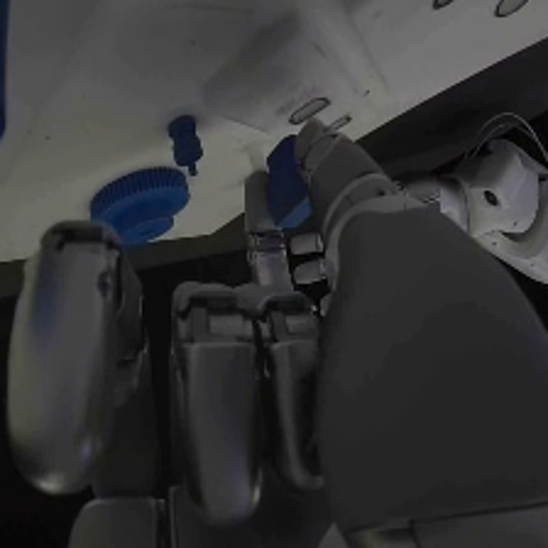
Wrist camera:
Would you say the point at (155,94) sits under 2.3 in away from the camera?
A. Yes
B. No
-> B
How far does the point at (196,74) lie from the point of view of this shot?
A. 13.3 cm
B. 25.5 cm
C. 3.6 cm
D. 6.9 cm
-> A
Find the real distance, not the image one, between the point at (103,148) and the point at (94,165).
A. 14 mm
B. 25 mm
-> A
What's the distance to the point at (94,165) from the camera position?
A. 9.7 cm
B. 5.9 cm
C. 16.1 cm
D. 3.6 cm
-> C
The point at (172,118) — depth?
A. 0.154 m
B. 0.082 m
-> A
